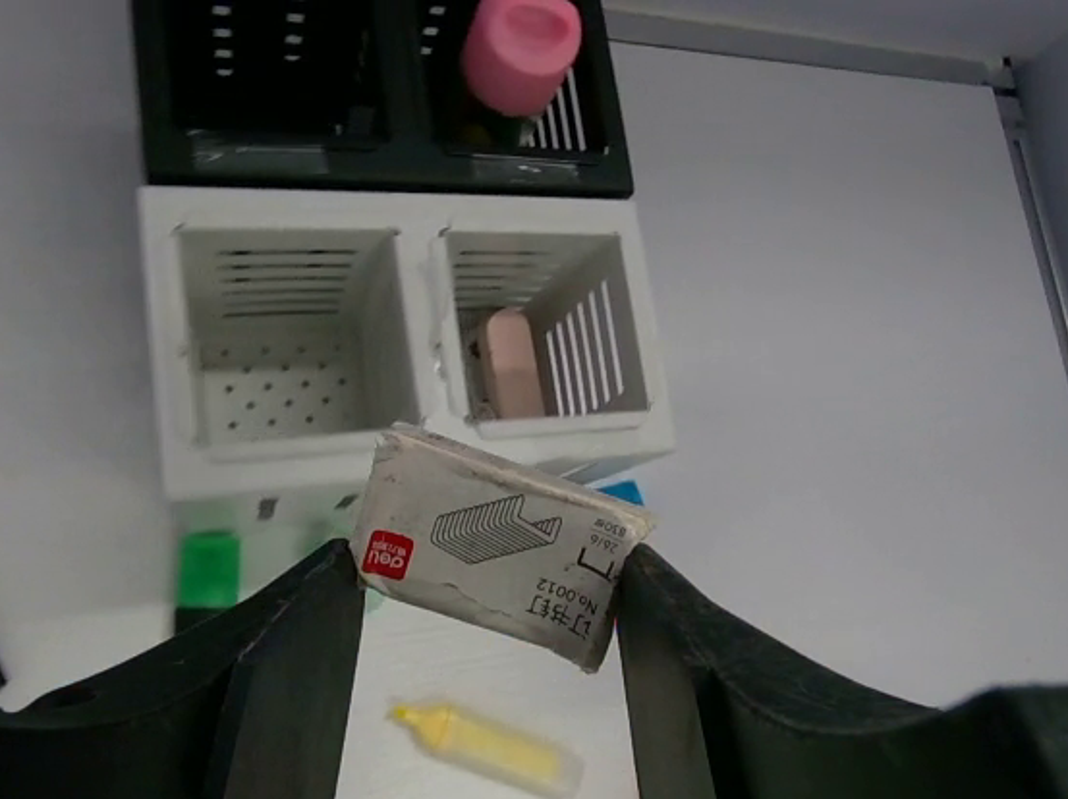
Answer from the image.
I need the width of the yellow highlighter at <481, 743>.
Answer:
2.5 centimeters
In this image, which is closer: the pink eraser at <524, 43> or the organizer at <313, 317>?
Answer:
the pink eraser
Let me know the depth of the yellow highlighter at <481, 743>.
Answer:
37.0 centimeters
